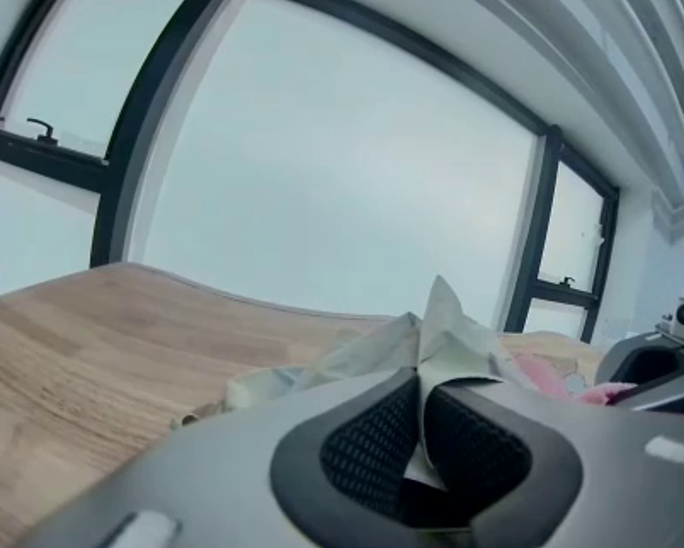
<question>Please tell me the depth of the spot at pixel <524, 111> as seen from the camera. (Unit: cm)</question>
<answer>86.5 cm</answer>
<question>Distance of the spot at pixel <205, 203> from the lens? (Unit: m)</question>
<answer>0.828 m</answer>
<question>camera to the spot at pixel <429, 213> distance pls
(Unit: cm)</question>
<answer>96.6 cm</answer>
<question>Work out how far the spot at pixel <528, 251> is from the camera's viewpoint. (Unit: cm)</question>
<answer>101.8 cm</answer>
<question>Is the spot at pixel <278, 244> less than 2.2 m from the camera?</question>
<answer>yes</answer>
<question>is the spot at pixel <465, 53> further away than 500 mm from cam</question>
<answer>yes</answer>
